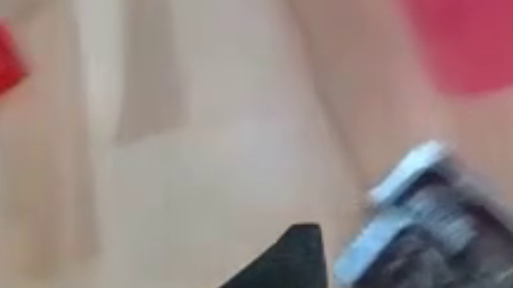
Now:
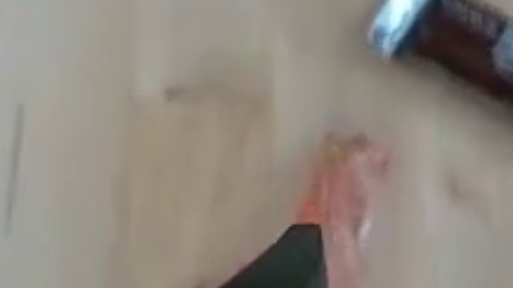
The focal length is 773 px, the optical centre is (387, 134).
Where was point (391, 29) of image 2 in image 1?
out of view
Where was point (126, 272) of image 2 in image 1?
out of view
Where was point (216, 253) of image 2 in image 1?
out of view
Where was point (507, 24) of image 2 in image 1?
out of view
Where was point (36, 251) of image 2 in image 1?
out of view
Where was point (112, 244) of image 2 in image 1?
out of view
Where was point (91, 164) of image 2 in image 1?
out of view
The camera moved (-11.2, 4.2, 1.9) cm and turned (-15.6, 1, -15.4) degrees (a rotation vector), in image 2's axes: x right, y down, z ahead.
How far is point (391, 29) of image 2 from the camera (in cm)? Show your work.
Same point in image 1: out of view, so can't triangulate
Depth ~ 23.5 cm
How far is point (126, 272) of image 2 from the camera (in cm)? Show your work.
Same point in image 1: out of view, so can't triangulate
Depth ~ 22.1 cm
